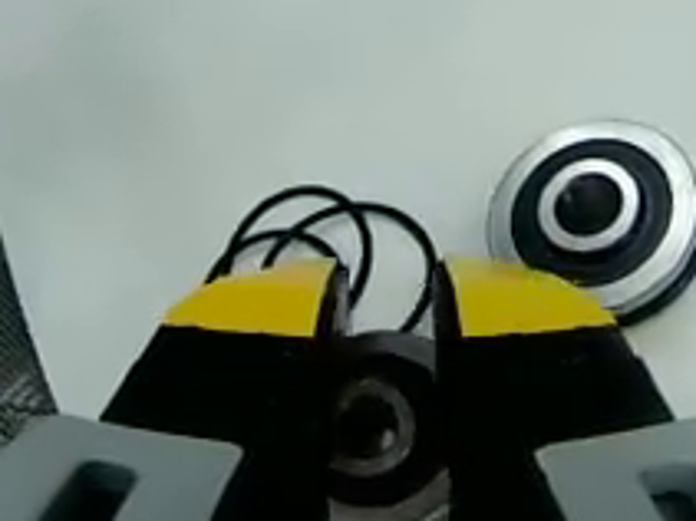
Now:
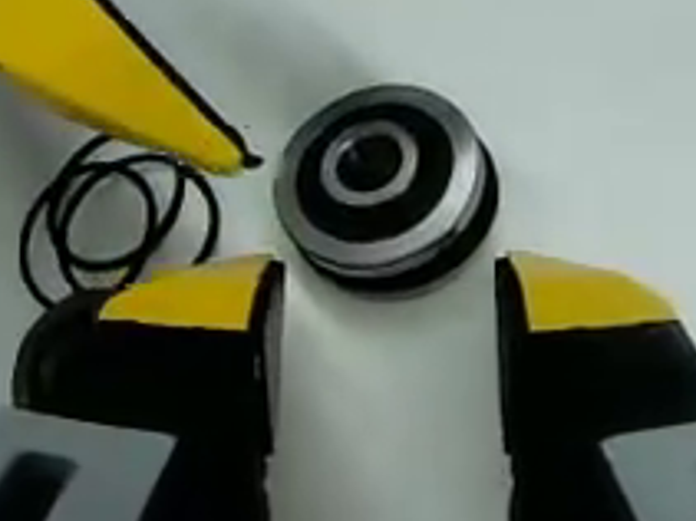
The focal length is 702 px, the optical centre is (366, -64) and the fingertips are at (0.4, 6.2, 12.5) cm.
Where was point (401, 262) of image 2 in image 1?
[630, 303]
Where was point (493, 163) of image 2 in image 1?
out of view
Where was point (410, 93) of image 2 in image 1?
[616, 129]
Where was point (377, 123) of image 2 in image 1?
[591, 162]
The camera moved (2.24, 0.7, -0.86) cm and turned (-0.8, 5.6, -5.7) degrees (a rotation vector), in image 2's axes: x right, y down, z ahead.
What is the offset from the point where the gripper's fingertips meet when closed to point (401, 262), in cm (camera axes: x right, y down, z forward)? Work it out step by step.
Match in image 1: (630, 303)
Lens distortion: too large to triangulate
Depth by eye ≈ 11.6 cm
Right of the camera ≈ 0.6 cm
Down from the camera ≈ 5.8 cm
Offset = (right, down, depth) − fingertips = (0.6, 5.8, 11.6) − (0.4, 6.2, 12.5) = (0.2, -0.4, -0.9) cm
If I closed now, would that point be between the fingertips? yes
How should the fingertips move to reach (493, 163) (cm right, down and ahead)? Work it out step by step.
Match in image 1: out of view, so can't triangulate
Depth by eye ≈ 13.5 cm
Right of the camera ≈ 2.6 cm
Down from the camera ≈ 4.6 cm
Offset = (right, down, depth) − fingertips = (2.6, 4.6, 13.5) − (0.4, 6.2, 12.5) = (2.2, -1.6, 1.0) cm
If I closed now, would that point be between the fingertips? maybe
